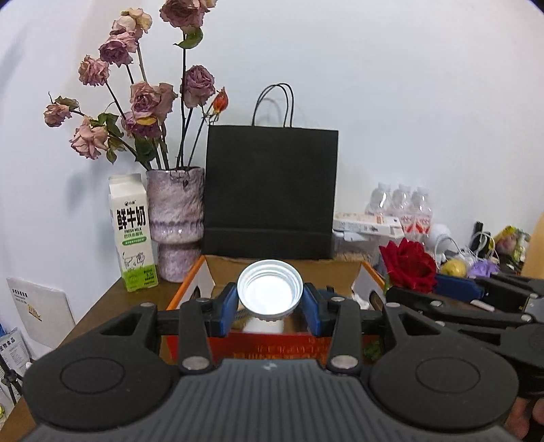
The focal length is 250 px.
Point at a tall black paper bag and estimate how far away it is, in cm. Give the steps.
Pixel: (271, 180)
Opposite edges: (204, 189), (334, 196)
Size in the image = √((334 - 204)² + (196 - 189)²) = 130 px
Real size ≈ 25.1 cm
Depth = focal length × real size / size in the image = 250 × 25.1 / 130 = 48.3 cm
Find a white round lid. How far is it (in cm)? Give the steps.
Pixel: (269, 287)
Opposite edges: (247, 309), (293, 267)
Size in the image = √((293 - 247)² + (309 - 267)²) = 62 px
Real size ≈ 3.5 cm
Depth = focal length × real size / size in the image = 250 × 3.5 / 62 = 14.1 cm
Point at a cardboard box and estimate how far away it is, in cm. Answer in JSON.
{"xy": [210, 273], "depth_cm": 49.7}
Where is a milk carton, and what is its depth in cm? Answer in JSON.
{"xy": [127, 192], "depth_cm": 42.5}
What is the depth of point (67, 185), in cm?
55.3
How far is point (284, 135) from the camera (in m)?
0.456
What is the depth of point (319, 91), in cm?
53.1
